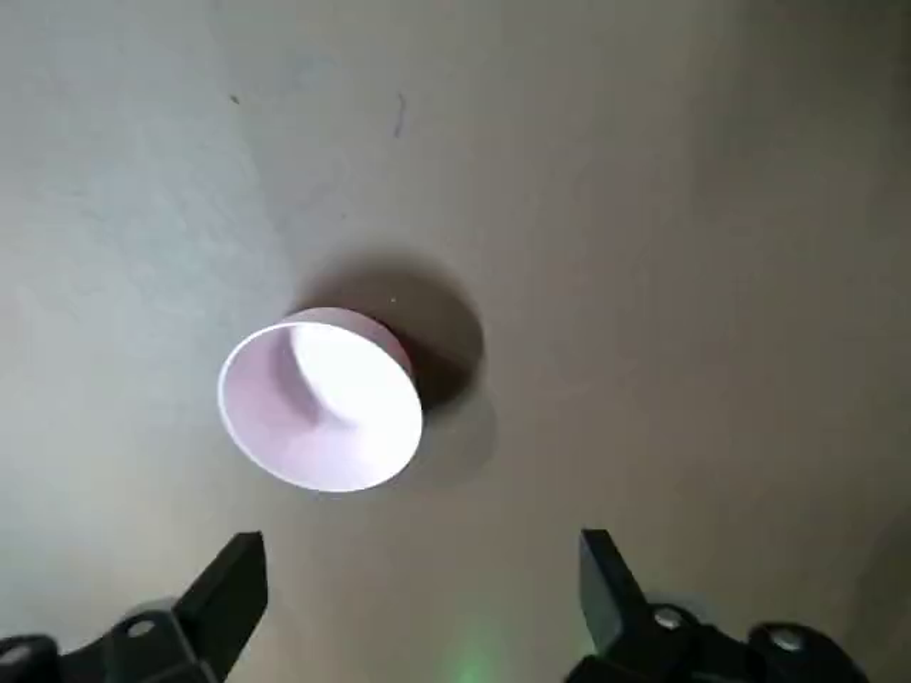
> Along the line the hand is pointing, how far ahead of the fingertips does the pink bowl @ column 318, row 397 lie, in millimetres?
Around 218mm.
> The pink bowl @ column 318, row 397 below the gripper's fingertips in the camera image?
No.
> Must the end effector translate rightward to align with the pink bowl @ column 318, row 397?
No.
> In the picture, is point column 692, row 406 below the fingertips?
No.
